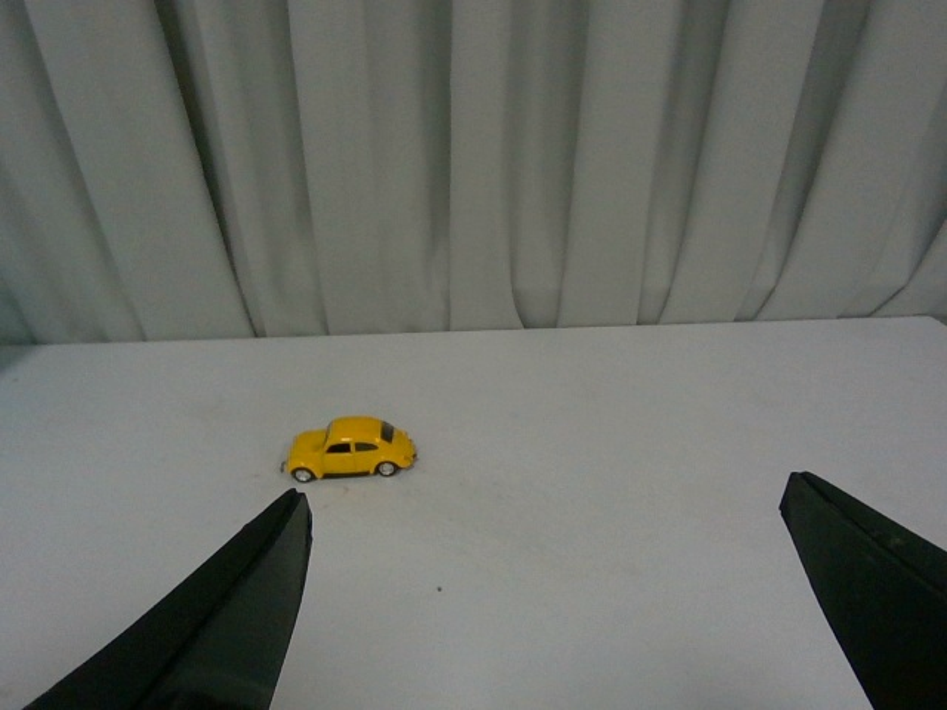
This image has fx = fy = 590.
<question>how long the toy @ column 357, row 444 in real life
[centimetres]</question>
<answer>9.9 cm.</answer>
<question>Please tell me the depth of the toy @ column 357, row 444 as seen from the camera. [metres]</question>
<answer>0.461 m.</answer>
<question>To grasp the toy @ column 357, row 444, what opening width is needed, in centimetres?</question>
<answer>4.8 cm.</answer>
